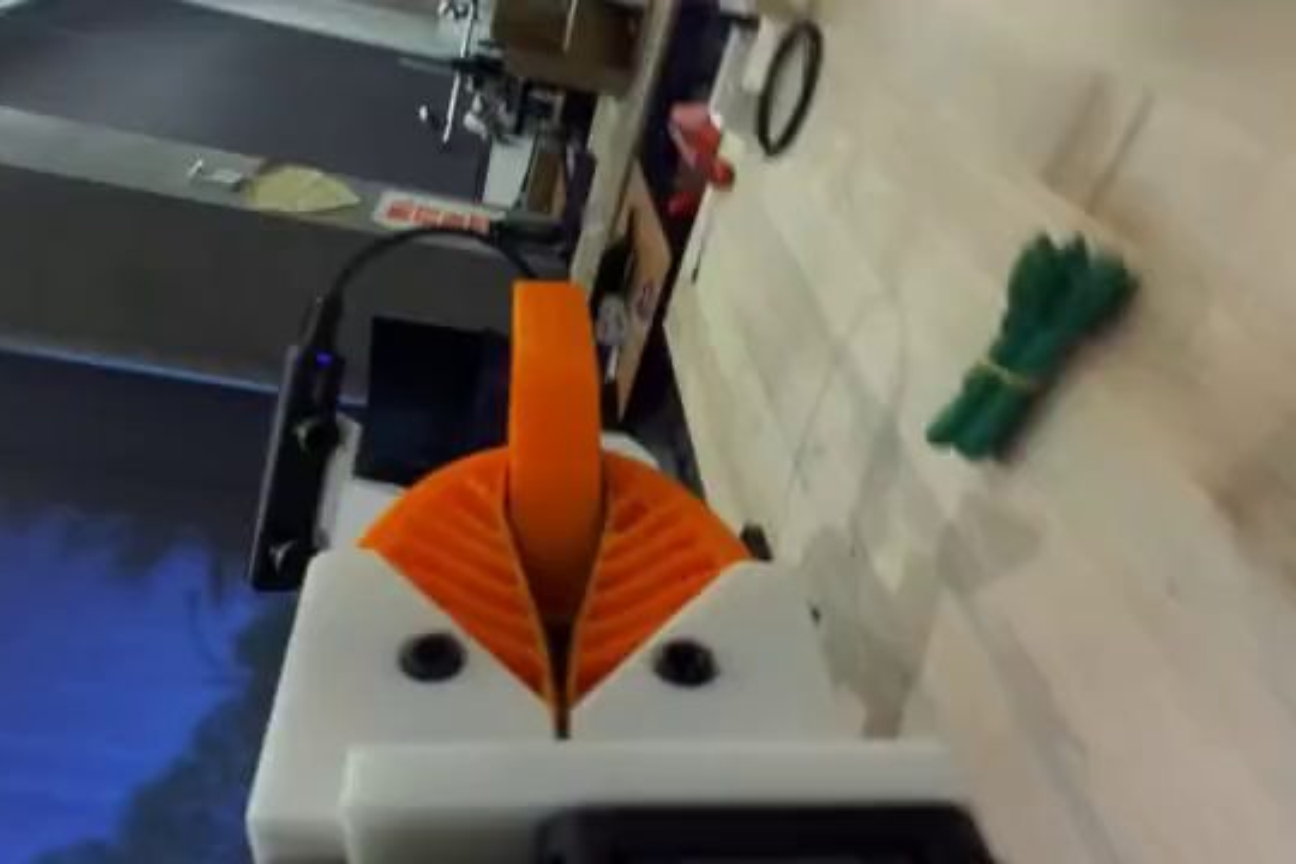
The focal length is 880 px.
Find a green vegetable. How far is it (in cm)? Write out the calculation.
Position in the image: (1033, 342)
Edges: (978, 458), (1090, 246)
Size in the image = √((1090 − 978)² + (458 − 246)²) = 240 px
Actual size ≈ 8.9 cm
Depth = focal length × actual size ÷ size in the image = 880 × 8.9 ÷ 240 = 32.6 cm
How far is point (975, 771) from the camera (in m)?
0.34
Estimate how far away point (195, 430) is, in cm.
319.2
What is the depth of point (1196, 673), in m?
0.25
